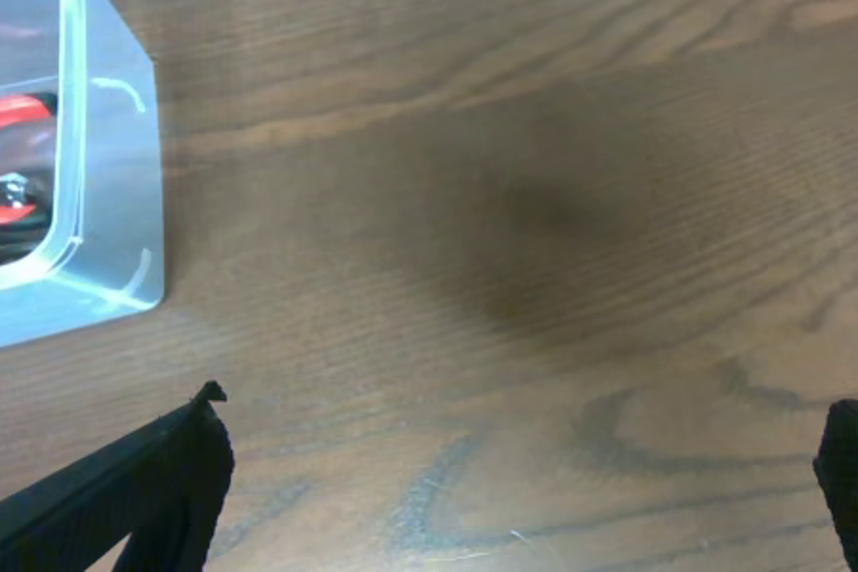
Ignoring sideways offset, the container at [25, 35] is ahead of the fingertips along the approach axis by 27.2 cm.
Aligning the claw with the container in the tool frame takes 27.0 cm left and 2.7 cm up.
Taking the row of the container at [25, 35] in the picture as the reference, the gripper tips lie below it.
